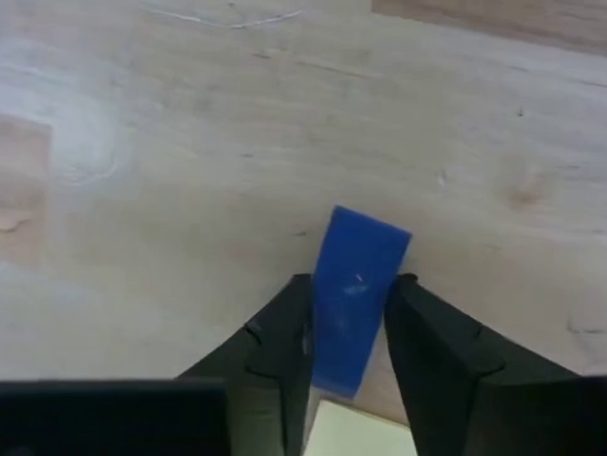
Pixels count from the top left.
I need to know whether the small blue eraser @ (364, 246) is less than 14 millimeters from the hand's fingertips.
No.
